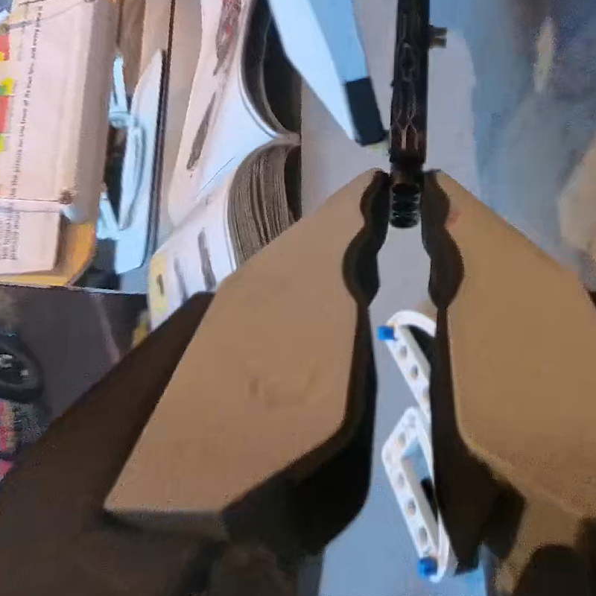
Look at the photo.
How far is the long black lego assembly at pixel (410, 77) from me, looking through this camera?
13.2 cm
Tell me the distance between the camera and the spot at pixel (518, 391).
7.6 cm
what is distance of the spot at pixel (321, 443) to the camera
7.4 cm
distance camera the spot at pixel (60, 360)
45.5 cm
